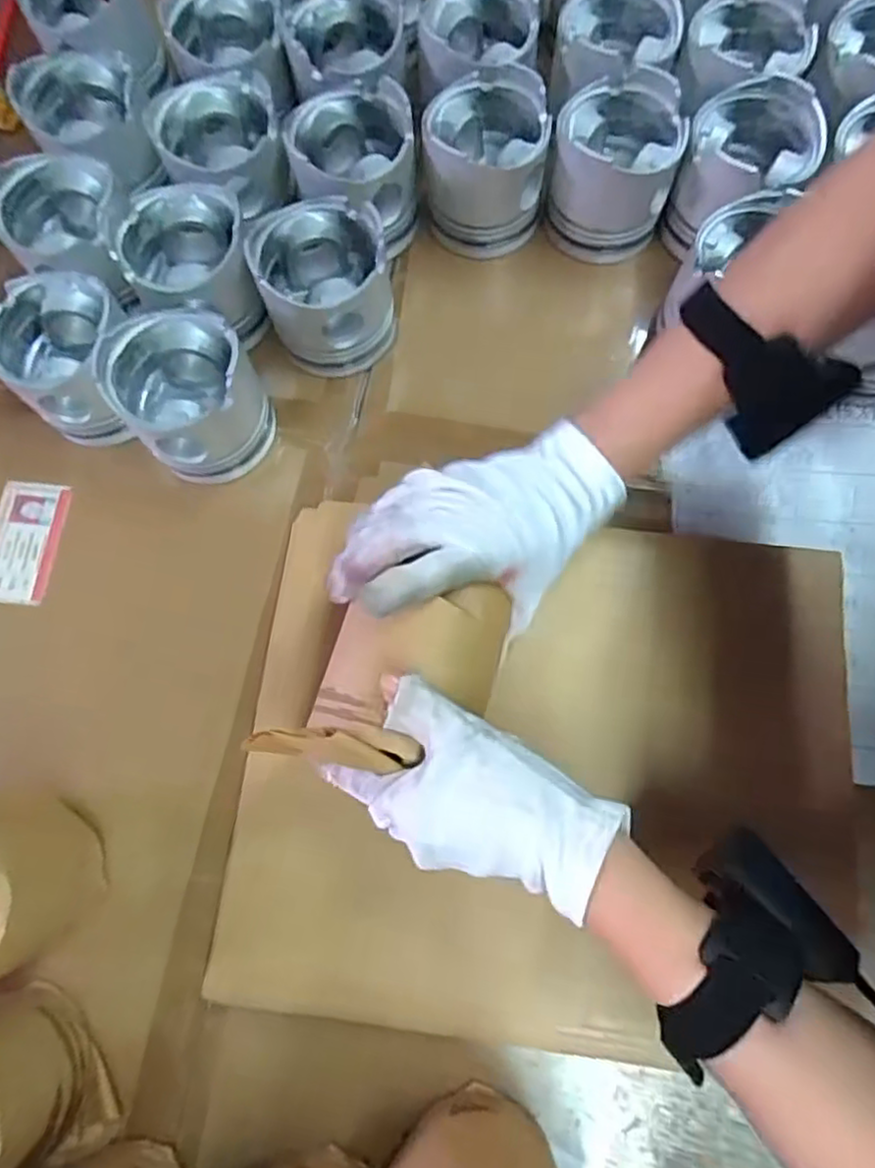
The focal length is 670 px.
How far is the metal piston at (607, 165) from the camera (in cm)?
51.3
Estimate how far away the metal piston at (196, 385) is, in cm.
47.0
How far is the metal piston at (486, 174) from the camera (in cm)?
51.7
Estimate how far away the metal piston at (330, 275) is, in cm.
48.6
